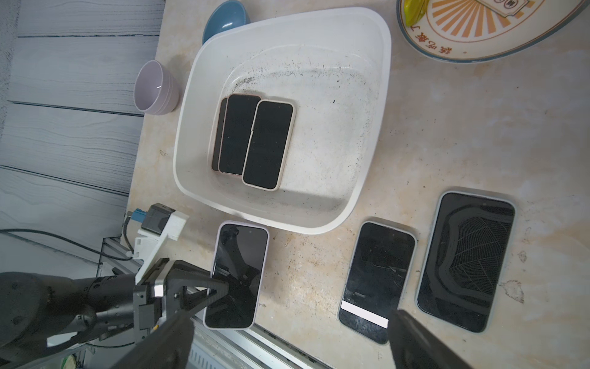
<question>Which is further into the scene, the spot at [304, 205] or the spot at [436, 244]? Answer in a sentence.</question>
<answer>Of the spot at [304, 205] and the spot at [436, 244], the more distant from the viewpoint is the spot at [304, 205].</answer>
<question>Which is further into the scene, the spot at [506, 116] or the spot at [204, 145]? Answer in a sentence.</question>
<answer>Of the spot at [506, 116] and the spot at [204, 145], the more distant from the viewpoint is the spot at [204, 145].</answer>
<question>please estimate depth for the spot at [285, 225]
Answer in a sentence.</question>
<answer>Seen from the camera, the spot at [285, 225] lies at a depth of 27.9 centimetres.</answer>
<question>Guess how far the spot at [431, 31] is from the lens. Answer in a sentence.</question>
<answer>From the lens, the spot at [431, 31] is about 28.0 centimetres away.</answer>
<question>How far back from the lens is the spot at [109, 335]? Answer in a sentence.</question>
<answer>The estimated depth of the spot at [109, 335] from the camera is 26.1 centimetres.</answer>
